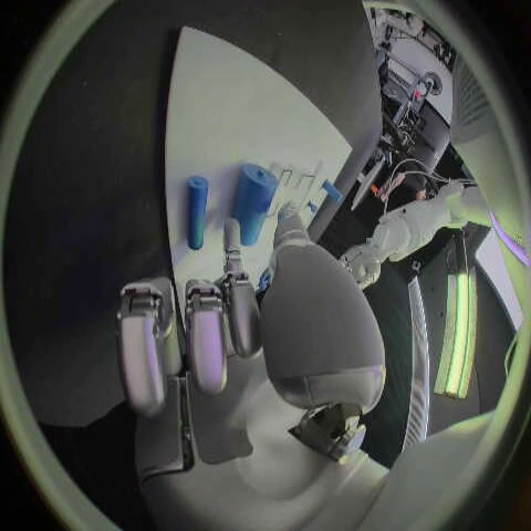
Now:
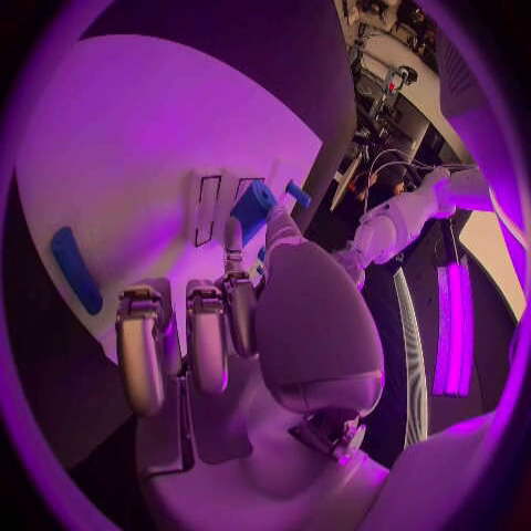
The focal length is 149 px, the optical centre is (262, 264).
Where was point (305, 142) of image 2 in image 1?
[339, 148]
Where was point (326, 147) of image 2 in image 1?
[354, 152]
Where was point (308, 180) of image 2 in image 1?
[337, 179]
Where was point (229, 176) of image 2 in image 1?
[294, 169]
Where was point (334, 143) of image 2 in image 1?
[360, 145]
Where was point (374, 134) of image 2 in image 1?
[397, 141]
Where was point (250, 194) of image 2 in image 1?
moved
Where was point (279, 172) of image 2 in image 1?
[319, 170]
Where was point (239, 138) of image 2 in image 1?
[300, 144]
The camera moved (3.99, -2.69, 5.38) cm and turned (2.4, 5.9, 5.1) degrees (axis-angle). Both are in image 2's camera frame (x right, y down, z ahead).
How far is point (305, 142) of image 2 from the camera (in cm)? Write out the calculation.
Same point in image 1: (339, 148)
Lens distortion: too large to triangulate
Depth ≈ 20.5 cm
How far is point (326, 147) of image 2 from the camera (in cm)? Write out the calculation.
Same point in image 1: (354, 152)
Lens distortion: too large to triangulate
Depth ≈ 30.4 cm
